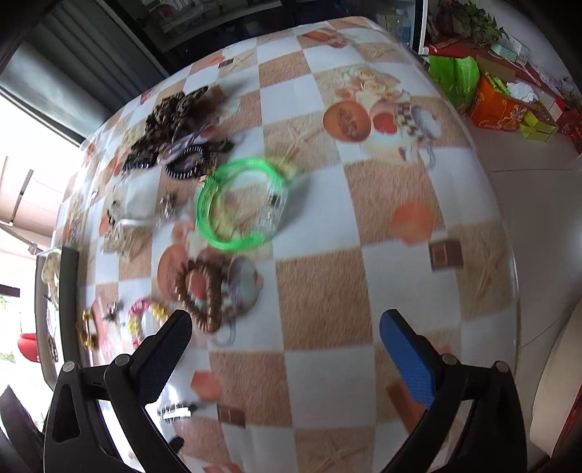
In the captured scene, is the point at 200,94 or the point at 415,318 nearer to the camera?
the point at 415,318

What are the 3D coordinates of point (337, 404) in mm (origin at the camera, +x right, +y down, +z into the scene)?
(37, 110, 127)

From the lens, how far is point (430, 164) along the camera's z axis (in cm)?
13.6

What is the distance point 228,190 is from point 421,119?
0.18 meters

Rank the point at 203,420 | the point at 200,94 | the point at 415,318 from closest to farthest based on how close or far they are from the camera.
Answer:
the point at 415,318 → the point at 203,420 → the point at 200,94

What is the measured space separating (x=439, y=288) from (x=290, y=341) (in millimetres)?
108

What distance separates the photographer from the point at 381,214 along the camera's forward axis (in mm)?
144

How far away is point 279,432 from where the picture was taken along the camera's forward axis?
0.13 m

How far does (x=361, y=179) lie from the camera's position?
0.15 meters

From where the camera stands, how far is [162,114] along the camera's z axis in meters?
0.19

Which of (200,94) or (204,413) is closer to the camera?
(204,413)

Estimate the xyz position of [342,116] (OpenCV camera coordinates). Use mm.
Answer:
(50, -116, 169)

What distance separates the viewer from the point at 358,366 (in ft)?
0.43

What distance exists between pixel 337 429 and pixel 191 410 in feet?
0.42

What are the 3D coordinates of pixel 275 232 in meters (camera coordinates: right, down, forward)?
(-0.007, -0.012, 0.166)

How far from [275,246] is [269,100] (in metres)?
0.16

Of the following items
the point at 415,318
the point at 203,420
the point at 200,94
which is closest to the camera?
the point at 415,318

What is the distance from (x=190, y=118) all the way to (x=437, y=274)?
0.29 meters

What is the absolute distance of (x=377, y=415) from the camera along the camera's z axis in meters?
0.12

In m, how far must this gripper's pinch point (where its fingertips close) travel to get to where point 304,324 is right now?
0.03

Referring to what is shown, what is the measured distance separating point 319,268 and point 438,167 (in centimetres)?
12.1

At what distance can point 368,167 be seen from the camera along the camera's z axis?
0.15 m

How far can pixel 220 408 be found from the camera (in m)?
0.15

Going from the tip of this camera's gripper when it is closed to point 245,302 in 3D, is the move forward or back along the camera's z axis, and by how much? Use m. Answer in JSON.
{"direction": "forward", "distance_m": 0.031}

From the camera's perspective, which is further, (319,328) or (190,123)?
(190,123)

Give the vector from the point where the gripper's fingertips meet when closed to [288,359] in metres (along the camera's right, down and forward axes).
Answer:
(0.001, 0.041, 0.015)

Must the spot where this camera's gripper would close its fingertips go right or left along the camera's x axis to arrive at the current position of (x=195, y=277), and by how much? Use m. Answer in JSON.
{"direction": "left", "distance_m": 0.076}
